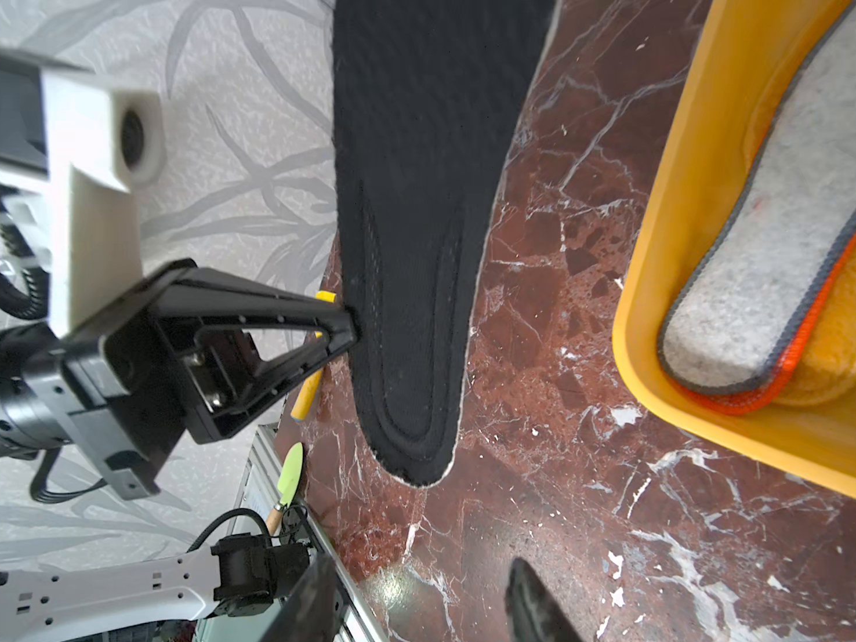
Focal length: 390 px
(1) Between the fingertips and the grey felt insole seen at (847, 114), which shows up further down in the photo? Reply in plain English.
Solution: The fingertips are further down in the photo.
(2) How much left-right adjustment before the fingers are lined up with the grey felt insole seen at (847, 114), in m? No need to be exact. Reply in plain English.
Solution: The arm's lateral step to align the jaws with the grey felt insole seen at (847, 114) is 0.23 m to the right.
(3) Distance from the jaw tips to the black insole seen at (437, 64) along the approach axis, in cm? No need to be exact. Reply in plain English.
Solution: For the fingertips to be even with the black insole seen at (437, 64), the arm must advance 8 cm.
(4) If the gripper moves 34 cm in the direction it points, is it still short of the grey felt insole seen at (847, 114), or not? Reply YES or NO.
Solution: NO.
